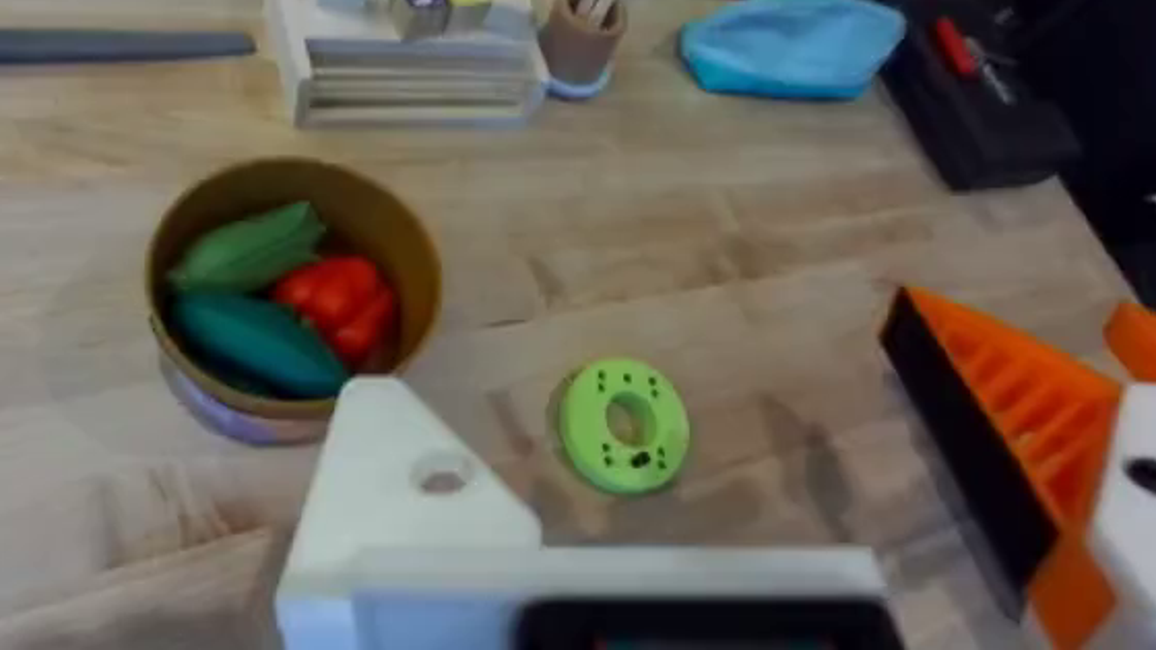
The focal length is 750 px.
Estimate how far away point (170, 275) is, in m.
0.358
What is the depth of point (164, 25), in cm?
51.6
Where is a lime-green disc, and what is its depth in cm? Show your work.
Pixel: (630, 467)
Opposite edges: (623, 360), (623, 494)
Apparent size = 494 − 360 = 134 px
True size ≈ 8.7 cm
Distance from the camera = focal length × true size / apparent size = 750 × 8.7 / 134 = 48.7 cm
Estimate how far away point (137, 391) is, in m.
0.404
